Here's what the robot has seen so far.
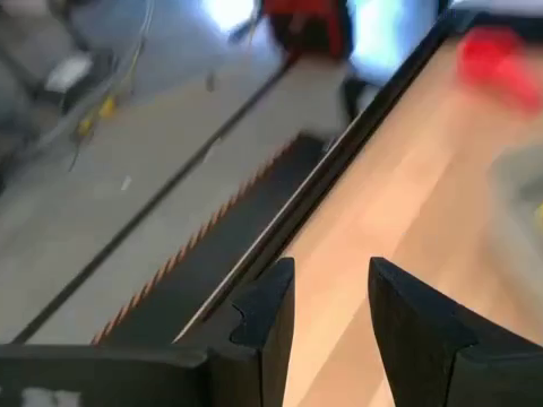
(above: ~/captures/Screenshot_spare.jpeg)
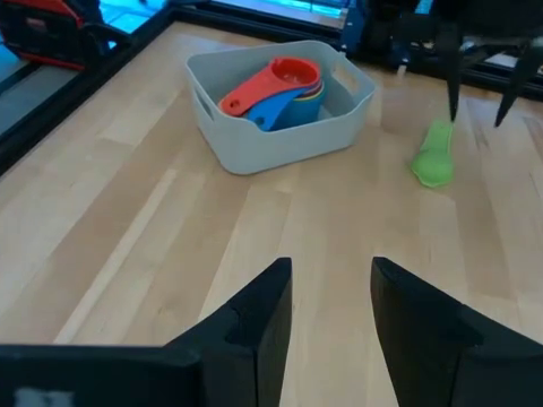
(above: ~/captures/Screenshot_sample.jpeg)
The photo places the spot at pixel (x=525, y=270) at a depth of 36 cm.
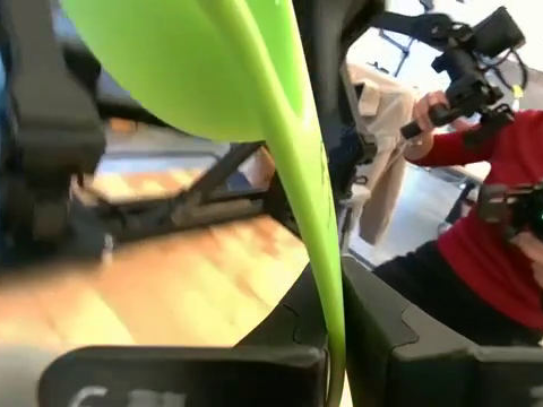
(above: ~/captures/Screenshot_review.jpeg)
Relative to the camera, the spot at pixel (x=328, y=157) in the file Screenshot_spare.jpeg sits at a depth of 43 cm.
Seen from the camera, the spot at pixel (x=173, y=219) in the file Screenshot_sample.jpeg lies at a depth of 37 cm.
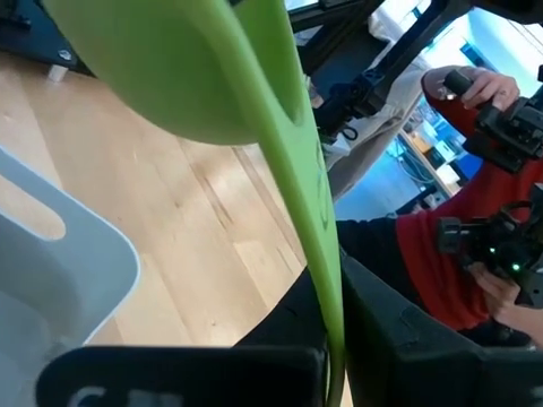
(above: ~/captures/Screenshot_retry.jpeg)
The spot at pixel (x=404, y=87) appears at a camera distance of 115 cm.
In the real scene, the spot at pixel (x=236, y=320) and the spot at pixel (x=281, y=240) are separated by 15 cm, point to point.
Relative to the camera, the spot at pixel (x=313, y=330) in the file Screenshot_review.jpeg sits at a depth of 6 cm.
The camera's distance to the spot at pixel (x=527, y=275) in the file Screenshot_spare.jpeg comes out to 27 cm.
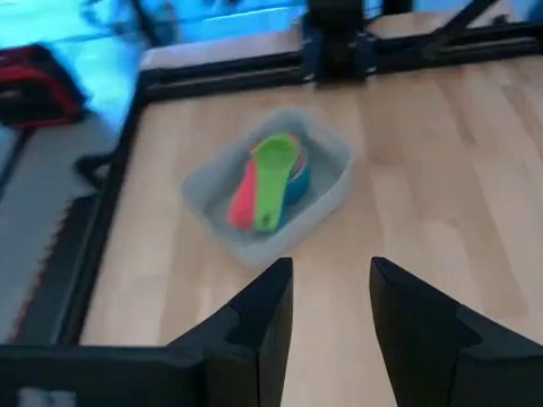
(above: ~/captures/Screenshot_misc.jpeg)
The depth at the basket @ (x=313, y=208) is 45 cm.
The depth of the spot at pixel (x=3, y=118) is 225 cm.
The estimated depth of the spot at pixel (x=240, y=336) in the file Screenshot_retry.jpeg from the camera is 30 cm.
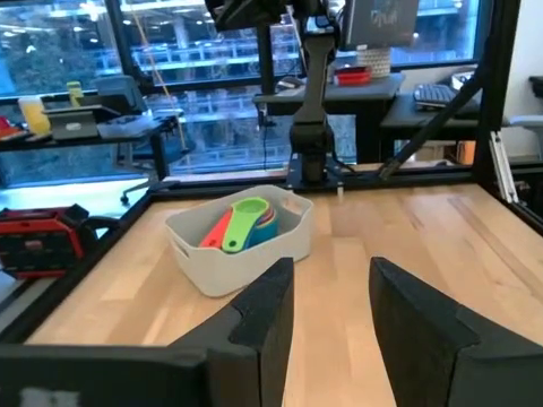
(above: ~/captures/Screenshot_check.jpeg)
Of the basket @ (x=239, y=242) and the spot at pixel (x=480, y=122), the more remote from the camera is the spot at pixel (x=480, y=122).
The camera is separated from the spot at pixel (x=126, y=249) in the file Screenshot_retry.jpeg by 18 cm.
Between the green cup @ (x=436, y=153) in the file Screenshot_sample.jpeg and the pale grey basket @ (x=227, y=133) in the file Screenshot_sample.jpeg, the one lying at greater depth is the green cup.
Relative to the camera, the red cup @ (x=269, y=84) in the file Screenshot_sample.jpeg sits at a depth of 43 cm.
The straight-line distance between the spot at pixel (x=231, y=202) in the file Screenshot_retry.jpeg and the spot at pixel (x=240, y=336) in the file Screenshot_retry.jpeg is 16 cm.
